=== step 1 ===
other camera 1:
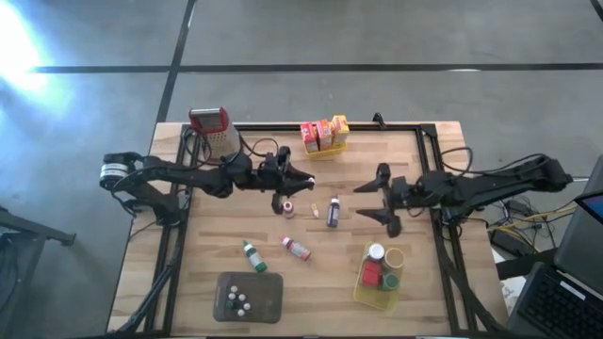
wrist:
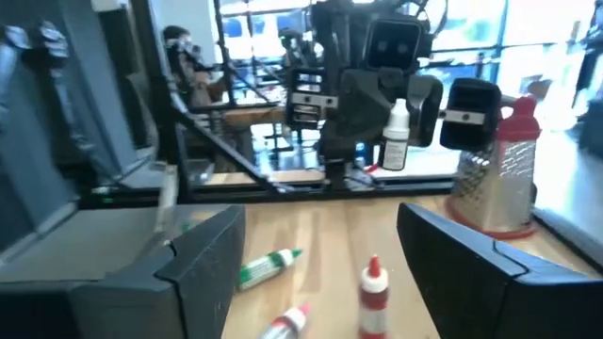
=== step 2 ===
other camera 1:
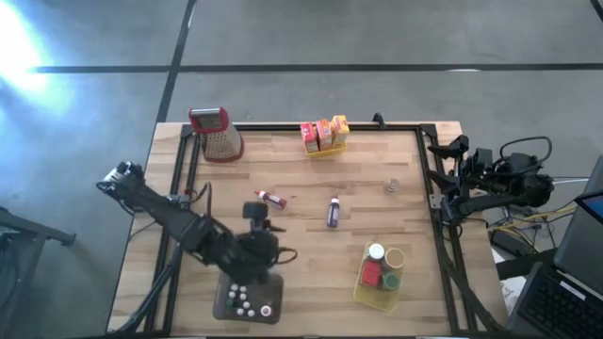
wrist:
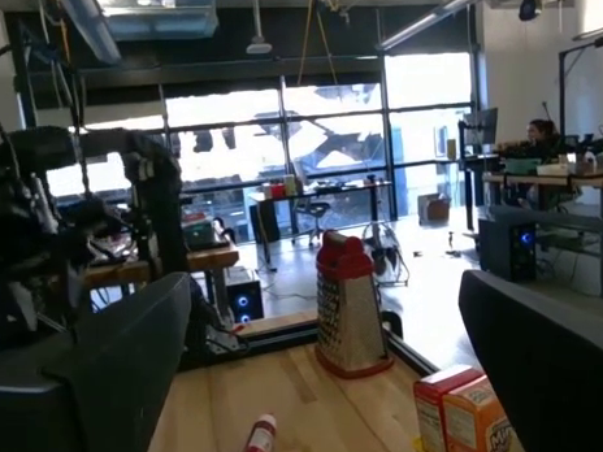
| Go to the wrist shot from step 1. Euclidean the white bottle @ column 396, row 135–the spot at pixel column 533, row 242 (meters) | 0.49 |
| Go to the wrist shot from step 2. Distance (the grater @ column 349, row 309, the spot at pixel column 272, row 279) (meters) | 3.36 |
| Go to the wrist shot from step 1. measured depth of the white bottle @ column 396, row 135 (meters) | 0.20 |
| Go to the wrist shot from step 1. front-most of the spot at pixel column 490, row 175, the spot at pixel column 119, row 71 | spot at pixel column 490, row 175 |
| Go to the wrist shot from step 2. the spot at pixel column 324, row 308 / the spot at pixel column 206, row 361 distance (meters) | 0.26 |
